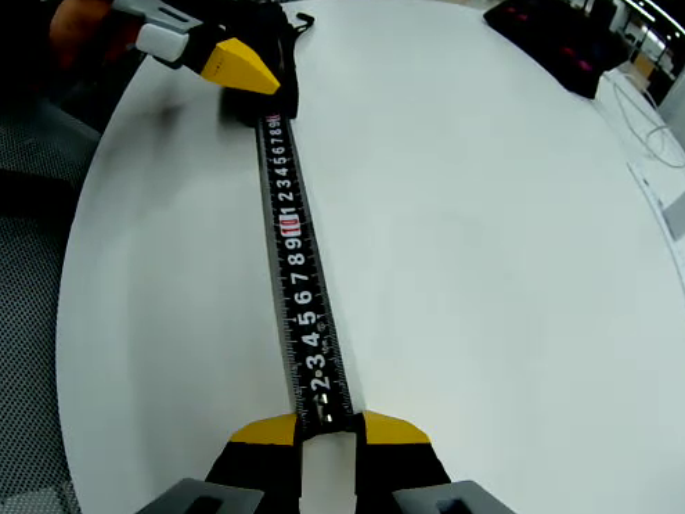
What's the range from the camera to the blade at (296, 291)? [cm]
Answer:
Roughly 12.6 centimeters from the viewpoint.
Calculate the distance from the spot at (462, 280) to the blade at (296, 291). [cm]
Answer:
roughly 8.9 centimeters
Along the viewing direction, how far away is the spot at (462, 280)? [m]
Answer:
0.150 meters, roughly.
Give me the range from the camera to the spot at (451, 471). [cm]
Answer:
The depth is 11.0 centimeters.
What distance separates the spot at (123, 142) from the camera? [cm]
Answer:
That's 21.6 centimeters.
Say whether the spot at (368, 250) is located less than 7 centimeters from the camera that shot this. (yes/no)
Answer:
No.
